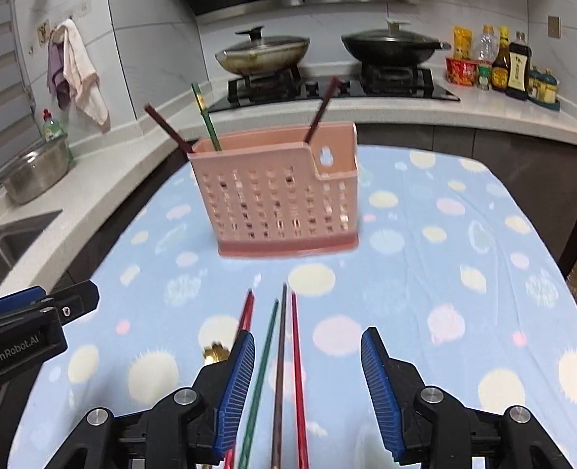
Prompt: Camera-wise, point 385,62 or the pink perforated utensil holder @ 279,198, which is closer?
Response: The pink perforated utensil holder @ 279,198 is in front.

Prompt: Calculate the distance from the blue dotted cloth @ 478,237 to the pink perforated utensil holder @ 279,198. Give it in mm.
Response: They're about 276 mm apart.

Prompt: Is point 191,428 or is the blue dotted cloth @ 478,237 the farther one from the camera?
Response: The blue dotted cloth @ 478,237.

Prompt: Less than 100 mm between the lens and point 347,428?
Response: No.

Prompt: Point 333,378 vs point 382,466: is the first one nearer the camera?
Response: No.

Prompt: Camera-to-point 217,450 range (mm)?
Response: The depth is 61 mm.

